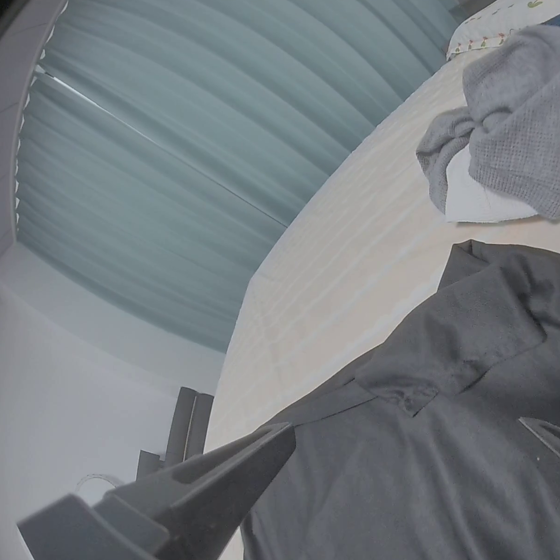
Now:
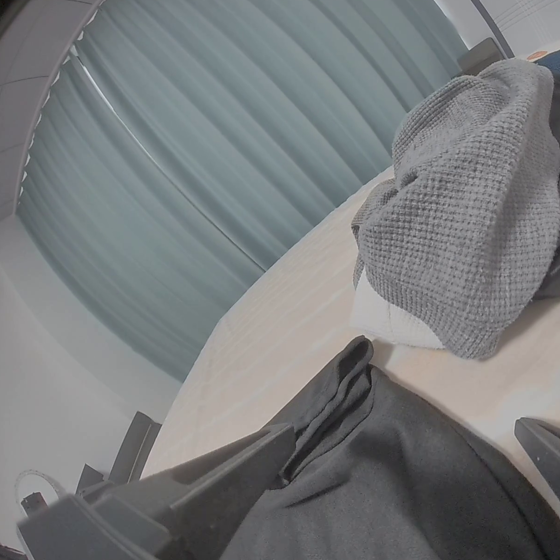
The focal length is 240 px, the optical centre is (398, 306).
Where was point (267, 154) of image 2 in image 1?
[272, 110]
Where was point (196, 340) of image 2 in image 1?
[227, 307]
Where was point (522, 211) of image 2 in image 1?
out of view
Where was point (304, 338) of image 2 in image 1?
[388, 249]
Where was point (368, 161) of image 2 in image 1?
[376, 104]
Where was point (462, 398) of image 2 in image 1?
[549, 244]
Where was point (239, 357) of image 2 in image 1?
[305, 292]
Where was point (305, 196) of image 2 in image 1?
[316, 146]
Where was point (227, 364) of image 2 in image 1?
[291, 302]
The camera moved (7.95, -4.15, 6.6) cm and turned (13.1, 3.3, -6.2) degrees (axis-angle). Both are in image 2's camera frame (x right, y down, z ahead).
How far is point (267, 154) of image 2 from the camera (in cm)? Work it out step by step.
Same point in image 1: (272, 110)
Lens distortion: too large to triangulate
Depth by eye ≈ 102.4 cm
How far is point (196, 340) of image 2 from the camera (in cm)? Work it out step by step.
Same point in image 1: (227, 307)
Lens distortion: too large to triangulate
Depth by eye ≈ 158.0 cm
